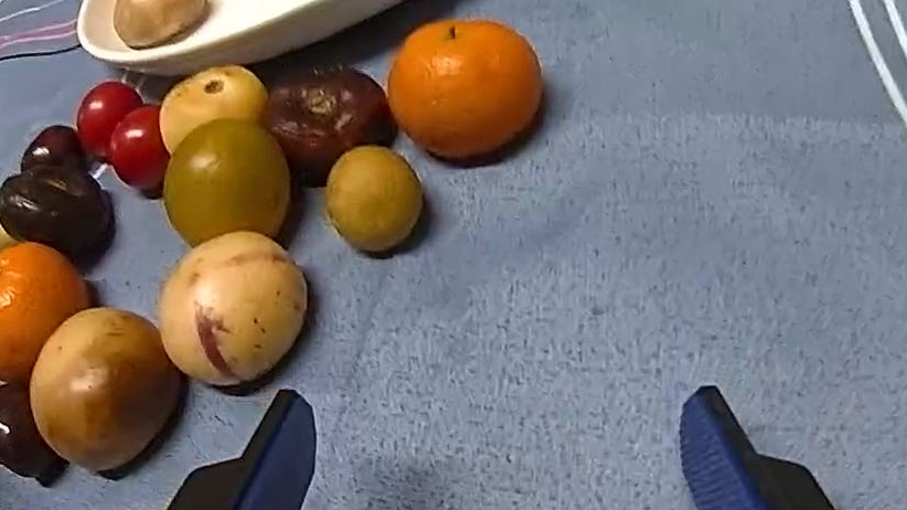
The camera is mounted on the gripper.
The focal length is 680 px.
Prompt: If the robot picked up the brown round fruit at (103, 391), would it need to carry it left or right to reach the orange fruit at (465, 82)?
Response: right

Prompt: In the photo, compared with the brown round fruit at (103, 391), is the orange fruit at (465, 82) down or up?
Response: up

